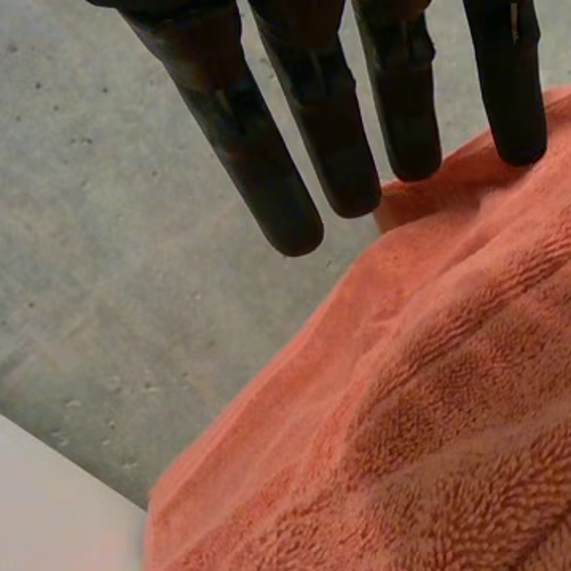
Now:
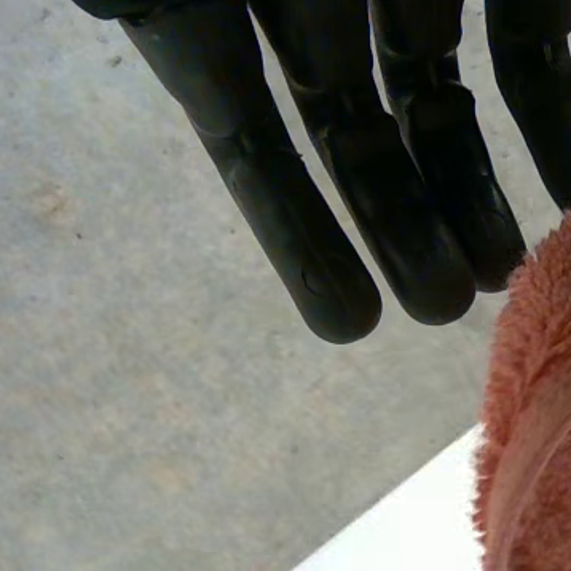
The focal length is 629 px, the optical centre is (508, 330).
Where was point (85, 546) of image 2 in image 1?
[167, 211]
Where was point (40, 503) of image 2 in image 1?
[96, 152]
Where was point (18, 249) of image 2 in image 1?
out of view
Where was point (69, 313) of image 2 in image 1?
out of view
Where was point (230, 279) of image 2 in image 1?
out of view
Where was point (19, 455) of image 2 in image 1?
[51, 84]
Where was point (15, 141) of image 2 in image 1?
out of view
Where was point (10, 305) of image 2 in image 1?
out of view
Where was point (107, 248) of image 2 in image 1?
out of view
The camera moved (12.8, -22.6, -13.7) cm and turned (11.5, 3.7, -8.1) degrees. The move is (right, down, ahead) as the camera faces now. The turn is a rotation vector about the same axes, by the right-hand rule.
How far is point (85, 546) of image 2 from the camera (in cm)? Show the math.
In image 1: (167, 211)
Lens distortion: too large to triangulate
Depth by eye: about 56.1 cm
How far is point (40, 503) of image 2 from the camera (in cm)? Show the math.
In image 1: (96, 152)
Lens distortion: too large to triangulate
Depth by eye: about 54.5 cm
